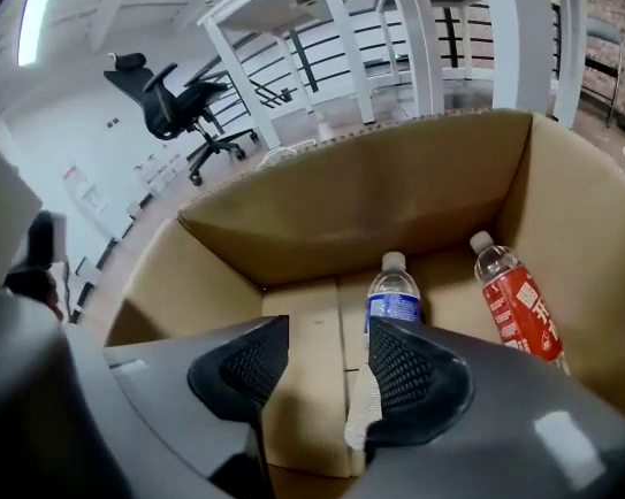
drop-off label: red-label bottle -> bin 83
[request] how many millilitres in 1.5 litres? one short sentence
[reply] 1.5 litres is 1500 millilitres.
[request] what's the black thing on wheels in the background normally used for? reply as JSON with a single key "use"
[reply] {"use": "sitting"}
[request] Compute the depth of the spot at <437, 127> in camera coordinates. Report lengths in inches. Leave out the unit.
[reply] 3.7
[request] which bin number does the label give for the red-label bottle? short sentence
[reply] The label says bin 83.
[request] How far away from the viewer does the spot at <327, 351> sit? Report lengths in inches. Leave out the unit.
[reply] 8.4
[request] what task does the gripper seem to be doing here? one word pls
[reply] Picking
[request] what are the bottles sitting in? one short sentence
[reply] They are inside an open brown cardboard box.
